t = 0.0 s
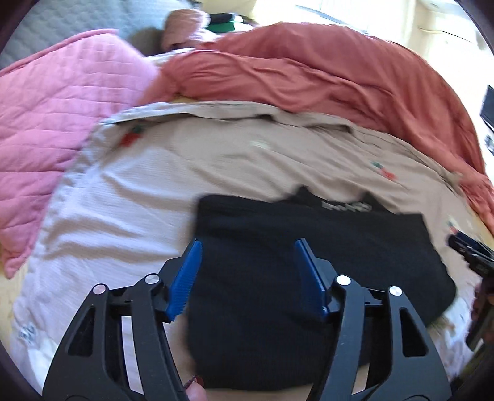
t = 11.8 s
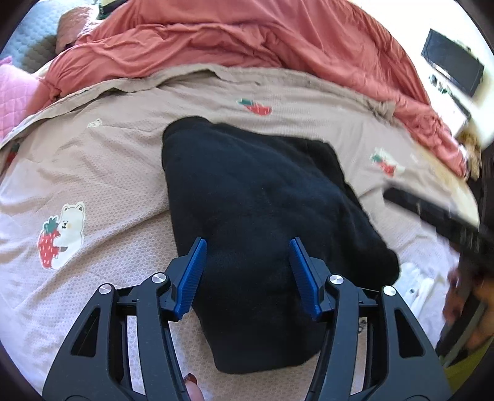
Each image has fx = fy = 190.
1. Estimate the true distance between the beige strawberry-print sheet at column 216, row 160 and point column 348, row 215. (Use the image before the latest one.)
9.0 in
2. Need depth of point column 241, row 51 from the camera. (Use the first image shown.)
19.3 in
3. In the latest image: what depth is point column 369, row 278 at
4.7 in
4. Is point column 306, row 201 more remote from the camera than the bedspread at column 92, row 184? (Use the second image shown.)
no
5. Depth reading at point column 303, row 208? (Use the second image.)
5.5 in
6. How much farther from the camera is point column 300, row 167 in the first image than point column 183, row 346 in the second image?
8.5 in
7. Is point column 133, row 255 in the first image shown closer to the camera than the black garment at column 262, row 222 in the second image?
no
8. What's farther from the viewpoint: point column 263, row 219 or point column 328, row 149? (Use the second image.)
point column 328, row 149
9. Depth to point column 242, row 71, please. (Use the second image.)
15.9 in
